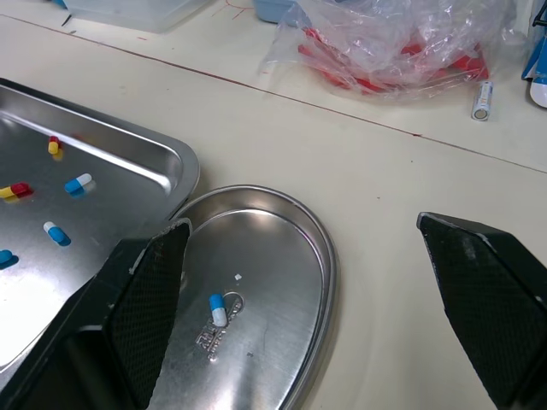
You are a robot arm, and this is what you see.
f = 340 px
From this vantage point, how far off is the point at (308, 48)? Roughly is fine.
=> About 0.33 metres.
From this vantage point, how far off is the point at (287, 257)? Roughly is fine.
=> About 0.21 metres.
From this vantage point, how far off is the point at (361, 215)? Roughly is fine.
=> About 0.24 metres.
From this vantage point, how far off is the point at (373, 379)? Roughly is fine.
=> About 0.17 metres.
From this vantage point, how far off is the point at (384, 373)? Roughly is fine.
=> About 0.17 metres.
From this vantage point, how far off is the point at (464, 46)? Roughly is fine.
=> About 0.28 metres.
